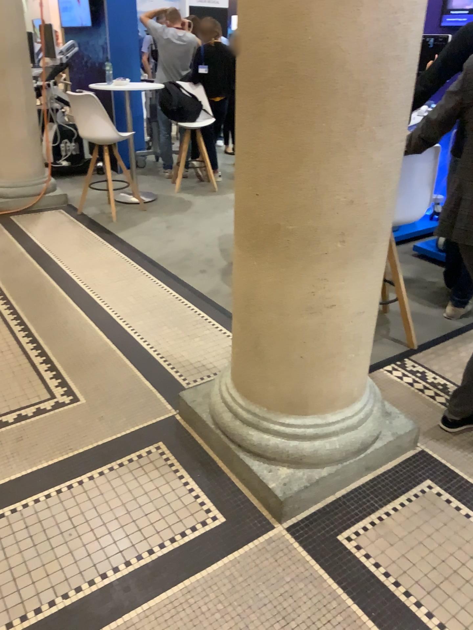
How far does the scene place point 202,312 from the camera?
319 cm

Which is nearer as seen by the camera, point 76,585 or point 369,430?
point 76,585

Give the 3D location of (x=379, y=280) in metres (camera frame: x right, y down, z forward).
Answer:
(0.47, -0.11, 1.74)

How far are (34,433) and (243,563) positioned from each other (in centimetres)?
105

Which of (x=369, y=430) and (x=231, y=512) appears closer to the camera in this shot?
(x=231, y=512)

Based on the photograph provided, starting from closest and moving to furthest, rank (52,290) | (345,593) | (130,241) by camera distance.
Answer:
(345,593) < (52,290) < (130,241)

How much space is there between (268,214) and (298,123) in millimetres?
280

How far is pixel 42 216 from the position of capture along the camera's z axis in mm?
4906

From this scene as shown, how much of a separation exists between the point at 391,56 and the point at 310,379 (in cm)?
101

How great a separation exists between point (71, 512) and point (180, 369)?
945 millimetres

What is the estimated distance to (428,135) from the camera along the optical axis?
6.55 feet

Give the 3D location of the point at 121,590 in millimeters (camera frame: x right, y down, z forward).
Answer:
(-349, 830, 1576)

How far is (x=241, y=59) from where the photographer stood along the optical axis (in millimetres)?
1472

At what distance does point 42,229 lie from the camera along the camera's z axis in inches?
181

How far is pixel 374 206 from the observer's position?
1.59 m

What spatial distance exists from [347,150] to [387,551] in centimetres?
126

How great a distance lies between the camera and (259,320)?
5.89 ft

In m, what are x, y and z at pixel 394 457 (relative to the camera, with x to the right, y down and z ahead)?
(0.62, 0.57, 2.09)

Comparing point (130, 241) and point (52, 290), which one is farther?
point (130, 241)

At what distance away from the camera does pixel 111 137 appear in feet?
15.0

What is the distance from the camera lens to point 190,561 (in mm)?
1662

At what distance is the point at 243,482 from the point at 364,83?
1381 mm

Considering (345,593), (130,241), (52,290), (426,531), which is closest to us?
(345,593)
